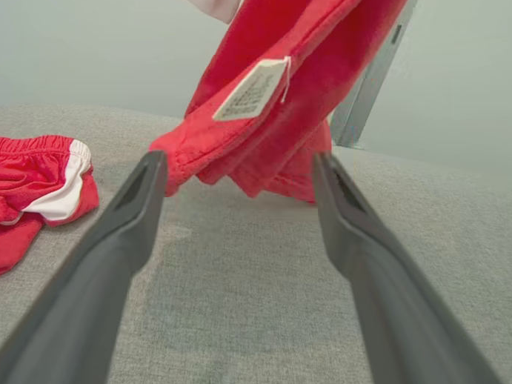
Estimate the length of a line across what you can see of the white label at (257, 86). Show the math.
True span ≈ 2.9 cm
Opposite edges: (232, 119), (281, 58)
Span in pixels = √((281 - 232)² + (119 - 58)²) = 78 px
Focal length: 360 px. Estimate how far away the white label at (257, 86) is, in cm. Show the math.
Depth = focal length · true span / span in pixels = 360 · 2.9 / 78 = 13.4 cm
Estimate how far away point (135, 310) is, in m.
0.222
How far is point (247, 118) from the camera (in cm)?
13.9
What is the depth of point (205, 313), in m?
0.228
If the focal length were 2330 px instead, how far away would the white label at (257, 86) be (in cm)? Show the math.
Depth = focal length · true span / span in pixels = 2330 · 2.9 / 78 = 86.6 cm
